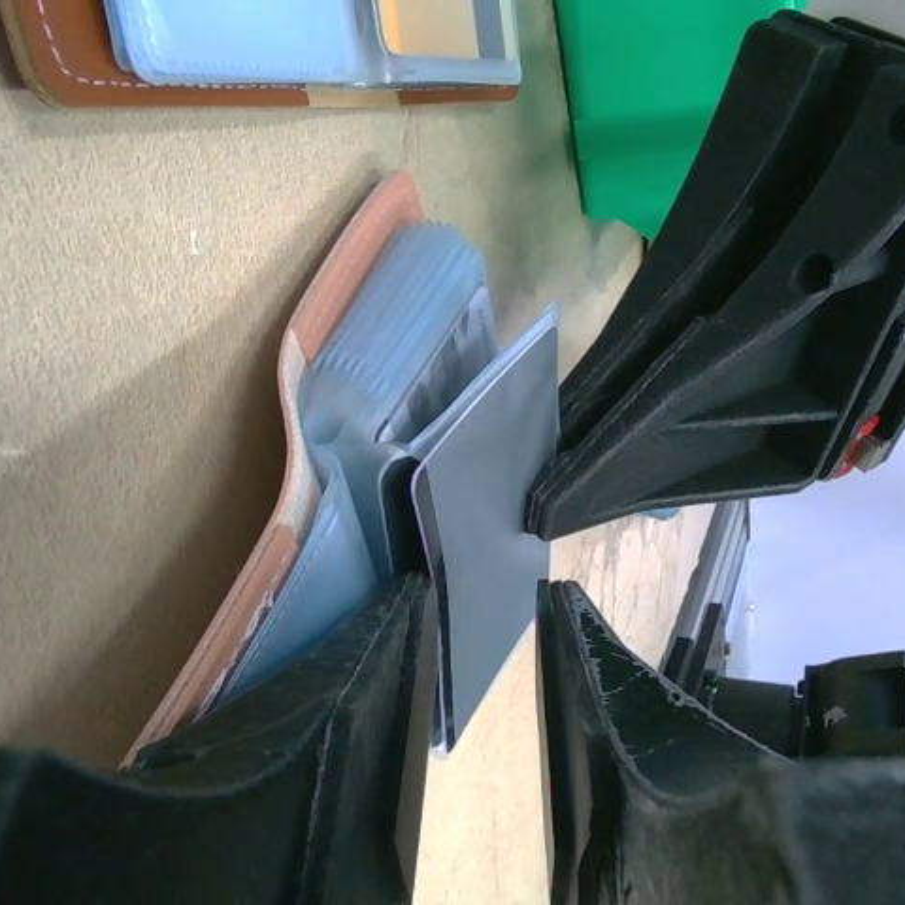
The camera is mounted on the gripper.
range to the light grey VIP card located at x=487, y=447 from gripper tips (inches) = 1.1
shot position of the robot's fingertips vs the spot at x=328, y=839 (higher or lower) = higher
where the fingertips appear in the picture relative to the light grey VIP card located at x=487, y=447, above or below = below
